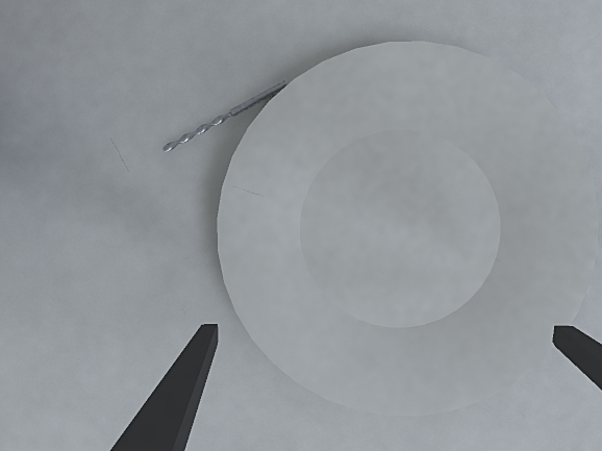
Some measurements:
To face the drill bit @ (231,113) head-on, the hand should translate 5.5 centimetres left and 6.7 centimetres up.
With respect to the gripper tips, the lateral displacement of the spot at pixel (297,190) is 2.8 centimetres left.
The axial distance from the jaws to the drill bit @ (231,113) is 6.5 centimetres.
